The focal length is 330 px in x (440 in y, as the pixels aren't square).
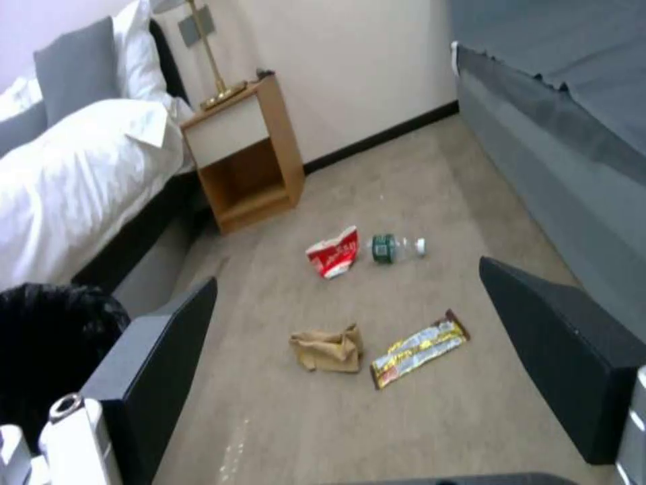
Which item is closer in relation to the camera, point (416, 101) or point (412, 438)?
point (412, 438)

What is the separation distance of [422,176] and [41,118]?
65.96 inches

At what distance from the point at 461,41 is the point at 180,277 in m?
1.347

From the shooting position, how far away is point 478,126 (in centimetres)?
113.9

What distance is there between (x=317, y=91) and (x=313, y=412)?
1.282 meters

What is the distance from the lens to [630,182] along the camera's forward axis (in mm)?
409

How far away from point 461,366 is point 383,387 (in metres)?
0.157

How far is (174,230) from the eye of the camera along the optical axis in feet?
5.073

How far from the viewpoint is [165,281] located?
1.372 m

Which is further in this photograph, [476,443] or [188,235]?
[188,235]

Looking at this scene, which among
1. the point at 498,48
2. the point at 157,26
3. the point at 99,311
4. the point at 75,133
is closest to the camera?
the point at 99,311

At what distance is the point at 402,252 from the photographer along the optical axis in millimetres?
966

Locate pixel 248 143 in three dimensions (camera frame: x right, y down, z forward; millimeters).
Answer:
(-326, -315, 1463)

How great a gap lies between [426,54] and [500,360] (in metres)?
1.259

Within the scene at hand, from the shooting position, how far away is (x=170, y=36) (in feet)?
5.428

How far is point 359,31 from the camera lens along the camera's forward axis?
1.556 metres

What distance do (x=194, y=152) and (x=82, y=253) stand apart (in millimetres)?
656

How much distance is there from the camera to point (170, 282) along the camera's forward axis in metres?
1.406

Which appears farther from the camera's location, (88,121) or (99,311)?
(88,121)

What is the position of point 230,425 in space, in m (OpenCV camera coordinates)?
(-0.212, 0.322, 0.762)

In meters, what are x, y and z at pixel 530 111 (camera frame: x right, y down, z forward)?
(0.421, -0.194, 0.665)

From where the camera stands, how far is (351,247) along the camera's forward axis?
1027mm

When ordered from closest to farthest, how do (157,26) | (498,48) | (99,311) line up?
(99,311) < (498,48) < (157,26)
